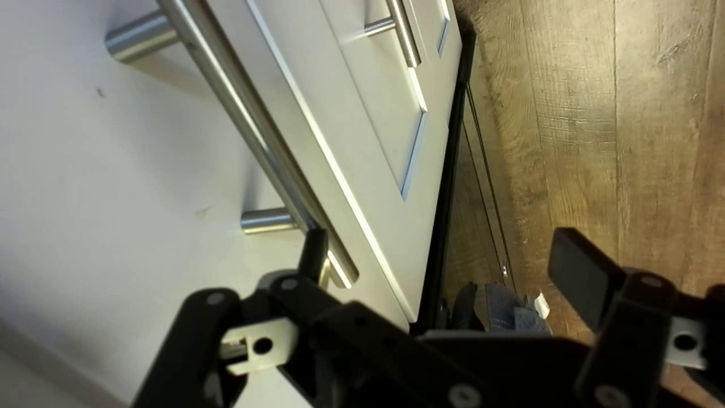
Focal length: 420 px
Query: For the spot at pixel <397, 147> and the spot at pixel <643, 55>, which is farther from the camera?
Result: the spot at pixel <643, 55>
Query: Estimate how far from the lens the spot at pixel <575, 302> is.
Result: 143 mm
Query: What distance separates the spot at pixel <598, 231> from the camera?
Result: 1104 mm
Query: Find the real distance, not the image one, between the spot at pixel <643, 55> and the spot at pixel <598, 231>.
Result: 476 mm
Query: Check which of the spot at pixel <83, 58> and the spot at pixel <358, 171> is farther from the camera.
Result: the spot at pixel <358, 171>
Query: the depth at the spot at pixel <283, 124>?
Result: 206 mm
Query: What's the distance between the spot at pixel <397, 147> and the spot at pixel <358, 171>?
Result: 95 mm
